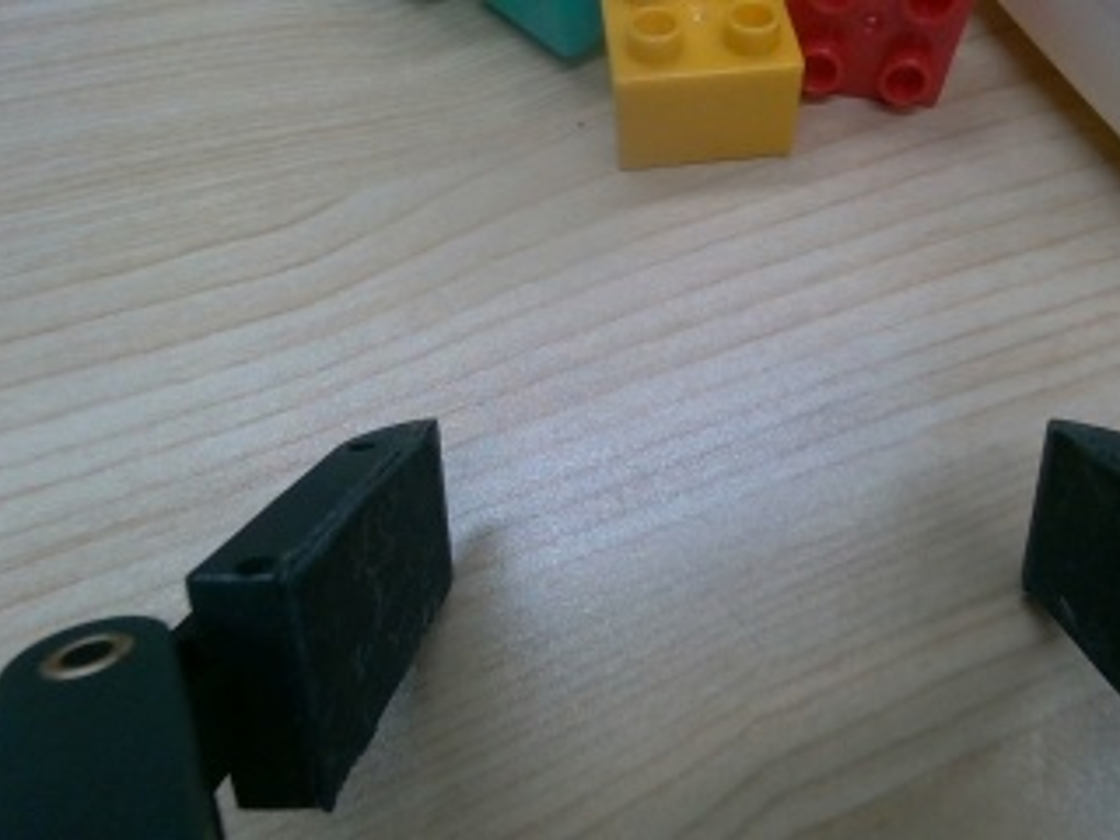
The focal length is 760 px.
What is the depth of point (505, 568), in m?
0.10
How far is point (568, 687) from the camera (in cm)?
9.6
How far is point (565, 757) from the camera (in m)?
0.09
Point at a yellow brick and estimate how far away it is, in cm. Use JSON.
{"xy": [705, 54], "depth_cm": 12.5}
